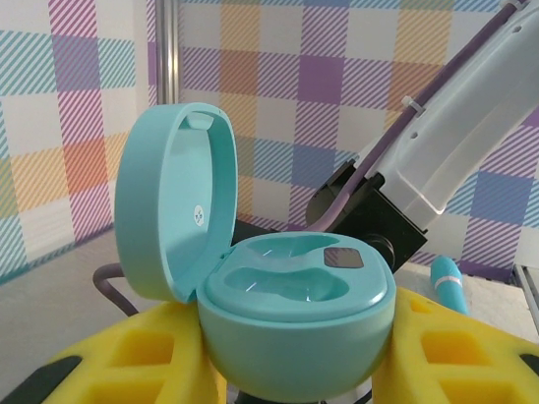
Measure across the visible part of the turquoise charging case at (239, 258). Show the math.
Actual size ≈ 6.0 cm
Edge pixels: (123, 153), (368, 376)
Size in the image = √((368 − 123)² + (376 − 153)²) = 331 px
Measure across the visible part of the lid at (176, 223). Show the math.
Actual size ≈ 3.8 cm
Edge pixels: (176, 104), (176, 300)
Size in the image = 300 − 104 = 196 px
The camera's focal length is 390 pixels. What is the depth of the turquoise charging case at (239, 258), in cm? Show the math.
Distance from the camera = focal length × actual size ÷ size in the image = 390 × 6.0 ÷ 331 = 7.1 cm
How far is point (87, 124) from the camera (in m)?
0.678
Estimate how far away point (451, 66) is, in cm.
27.0
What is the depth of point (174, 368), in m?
0.060
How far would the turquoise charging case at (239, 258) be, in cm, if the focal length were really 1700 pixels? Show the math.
Distance from the camera = focal length × actual size ÷ size in the image = 1700 × 6.0 ÷ 331 = 30.8 cm
